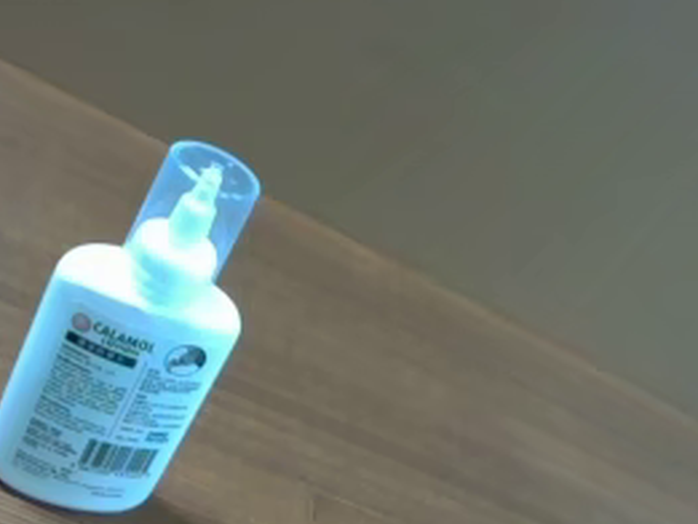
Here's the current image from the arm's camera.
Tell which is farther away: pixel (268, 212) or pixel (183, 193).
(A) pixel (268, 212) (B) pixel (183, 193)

(A)

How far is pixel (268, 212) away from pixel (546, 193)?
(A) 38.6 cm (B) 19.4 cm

(B)

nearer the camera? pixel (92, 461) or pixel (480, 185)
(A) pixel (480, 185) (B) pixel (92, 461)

(B)

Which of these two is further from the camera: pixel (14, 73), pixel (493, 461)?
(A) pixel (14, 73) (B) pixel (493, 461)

(A)

